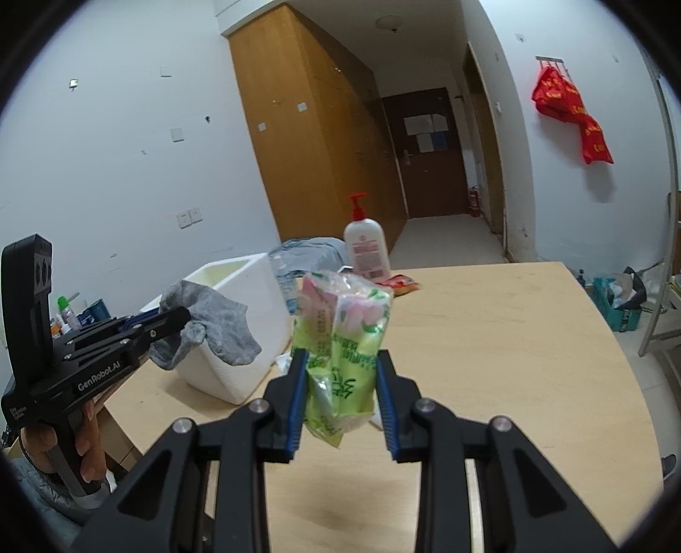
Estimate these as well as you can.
Input: Say how far pixel (450, 119) is from pixel (290, 68). Give it in feet. Answer in JSON.
Output: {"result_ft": 9.3}
Input: Say how far pixel (226, 234) is from pixel (415, 126). Give it in feet. Answer in JSON.
Output: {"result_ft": 11.0}
Input: Say how far pixel (327, 289) is from pixel (456, 362). Give it in feet. Answer in JSON.
Output: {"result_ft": 0.9}
Input: How far is pixel (450, 119) from where the picture was taken? Give it in feet. Answer in JSON.
Output: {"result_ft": 10.0}
Input: Which is further into the scene, pixel (483, 341) or pixel (327, 289)? Answer in JSON.
Output: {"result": "pixel (483, 341)"}
Input: Give the depth of pixel (290, 68) relative to the camera. Give it in feet. Answer in JSON.
Output: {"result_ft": 4.3}
